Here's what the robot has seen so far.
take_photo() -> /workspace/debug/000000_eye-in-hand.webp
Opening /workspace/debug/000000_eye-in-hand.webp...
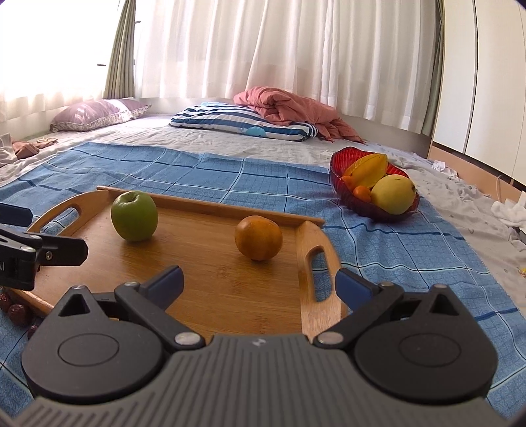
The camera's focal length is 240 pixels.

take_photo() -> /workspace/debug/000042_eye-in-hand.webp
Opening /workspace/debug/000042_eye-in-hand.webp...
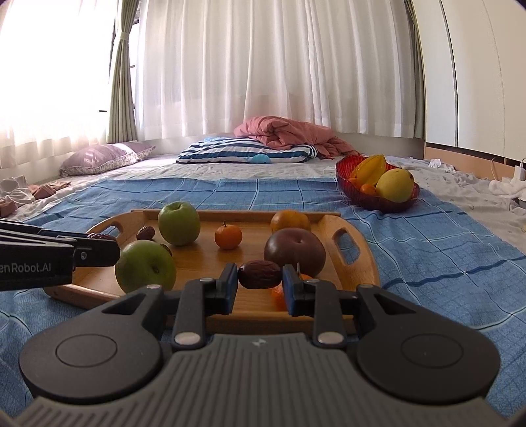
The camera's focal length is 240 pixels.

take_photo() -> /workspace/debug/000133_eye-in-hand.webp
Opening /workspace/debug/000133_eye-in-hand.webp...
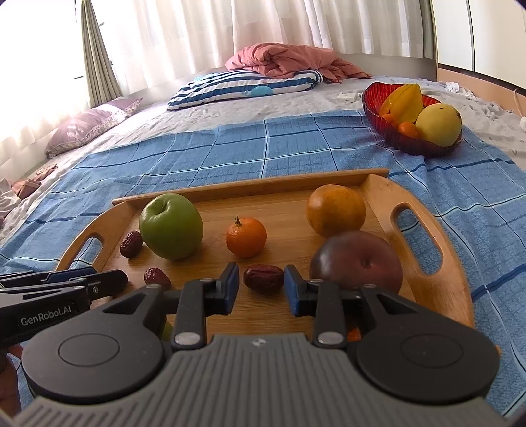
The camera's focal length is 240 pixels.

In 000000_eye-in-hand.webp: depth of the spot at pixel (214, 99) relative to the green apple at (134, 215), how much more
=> Something like 52.0 in.
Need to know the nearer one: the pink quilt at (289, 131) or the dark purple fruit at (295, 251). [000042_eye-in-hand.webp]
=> Closer: the dark purple fruit
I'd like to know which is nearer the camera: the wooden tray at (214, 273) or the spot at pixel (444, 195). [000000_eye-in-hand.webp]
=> Going with the wooden tray at (214, 273).
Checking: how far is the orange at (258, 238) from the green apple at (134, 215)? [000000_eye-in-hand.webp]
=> Roughly 5.6 in.
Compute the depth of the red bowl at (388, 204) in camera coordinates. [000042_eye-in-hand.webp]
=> Maybe 18.5 in.
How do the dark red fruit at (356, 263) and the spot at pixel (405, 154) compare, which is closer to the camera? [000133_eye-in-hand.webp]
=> I'd say the dark red fruit at (356, 263).
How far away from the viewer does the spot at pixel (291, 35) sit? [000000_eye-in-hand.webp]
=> 52.5 in, roughly.
